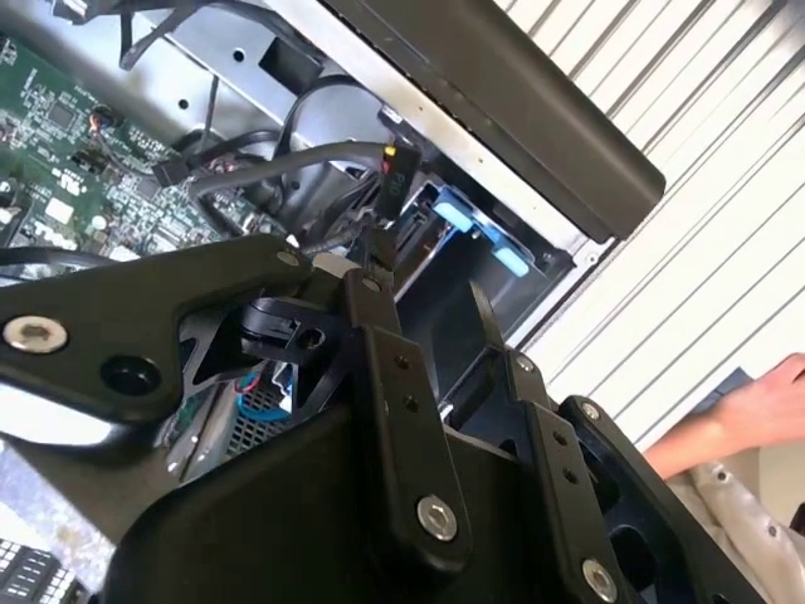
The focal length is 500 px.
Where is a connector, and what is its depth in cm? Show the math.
Position in the image: (393, 176)
Edges: (391, 220), (403, 145)
Apparent size = sqrt((403 - 391)**2 + (220 - 145)**2) = 76 px
Physical size ~ 2.3 cm
Distance = focal length * physical size / apparent size = 500 * 2.3 / 76 = 15.1 cm
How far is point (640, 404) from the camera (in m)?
0.441
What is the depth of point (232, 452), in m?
0.253
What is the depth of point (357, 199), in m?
0.242
